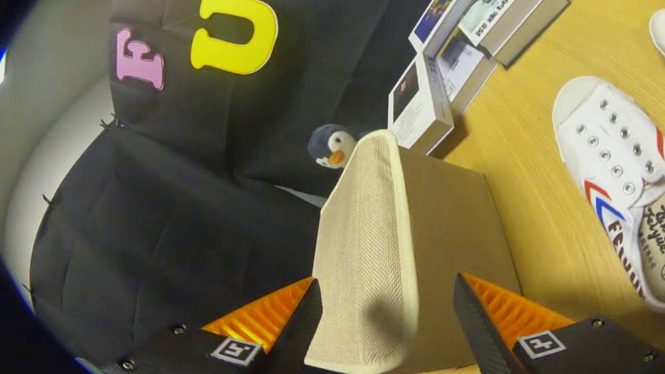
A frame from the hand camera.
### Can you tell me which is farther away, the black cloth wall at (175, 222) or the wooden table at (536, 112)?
The black cloth wall

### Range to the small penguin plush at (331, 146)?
22.9 in

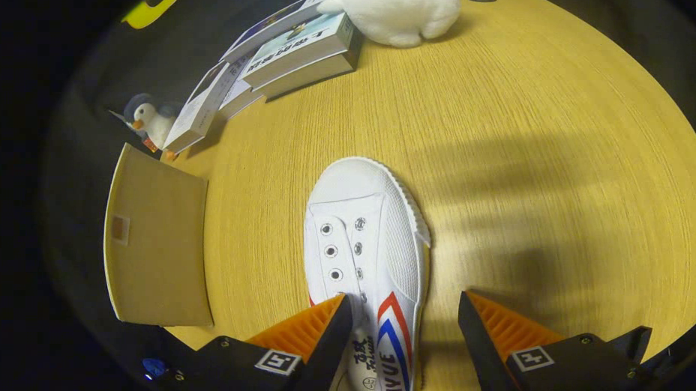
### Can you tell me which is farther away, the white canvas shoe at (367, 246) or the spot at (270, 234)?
The spot at (270, 234)

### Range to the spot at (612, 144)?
4.3 in

